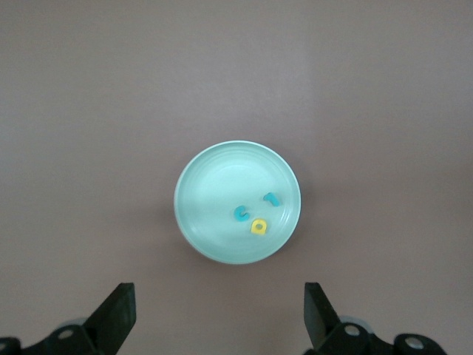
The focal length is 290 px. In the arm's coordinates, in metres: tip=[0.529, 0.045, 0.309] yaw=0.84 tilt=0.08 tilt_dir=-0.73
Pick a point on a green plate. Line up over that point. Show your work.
Green plate: at (211, 186)
Where the gripper would land: (232, 186)
Gap right in the image ≈ -0.036 m
Gap up in the image ≈ 0.003 m
Image right, in the arm's axes = (cos(yaw), sin(yaw)) = (cos(0.84), sin(0.84)) = (0.667, 0.745)
Image up, in the arm's axes = (-sin(yaw), cos(yaw)) = (-0.745, 0.667)
Move = gap right * image right + gap up * image up = -0.036 * (0.667, 0.745) + 0.003 * (-0.745, 0.667) = (-0.026, -0.025) m
New position = tip + move = (0.529, 0.045) + (-0.026, -0.025) = (0.503, 0.020) m
Distance to move = sqrt((-0.026)^2 + (-0.025)^2) = 0.036 m
Already lined up (within 0.02 m)? 0.036 >= 0.02, so no
